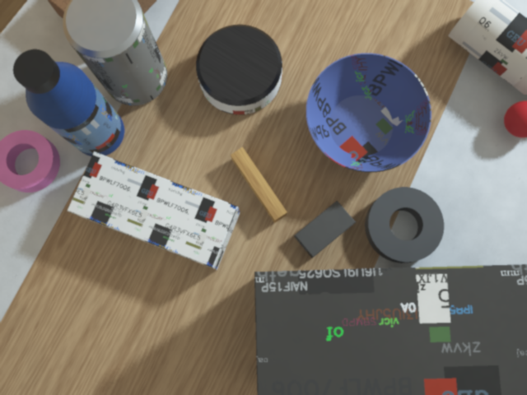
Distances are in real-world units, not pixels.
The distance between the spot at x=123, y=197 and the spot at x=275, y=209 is 0.14 meters.
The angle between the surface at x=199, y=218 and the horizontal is 0°.
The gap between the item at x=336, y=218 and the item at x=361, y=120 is 0.04 meters.
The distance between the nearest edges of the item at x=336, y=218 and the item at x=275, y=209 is 0.02 meters.
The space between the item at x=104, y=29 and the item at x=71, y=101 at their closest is 0.01 meters.
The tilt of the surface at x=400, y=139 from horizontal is 53°.
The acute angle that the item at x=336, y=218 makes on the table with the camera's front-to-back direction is 53°.
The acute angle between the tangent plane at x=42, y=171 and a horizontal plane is 1°.
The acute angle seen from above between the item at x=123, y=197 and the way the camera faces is 67°.
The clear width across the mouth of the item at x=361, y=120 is 0.11 meters.
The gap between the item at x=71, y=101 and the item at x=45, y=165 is 0.02 meters.
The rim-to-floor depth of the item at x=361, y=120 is 0.04 meters.
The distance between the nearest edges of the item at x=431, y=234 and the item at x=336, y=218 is 0.01 meters.
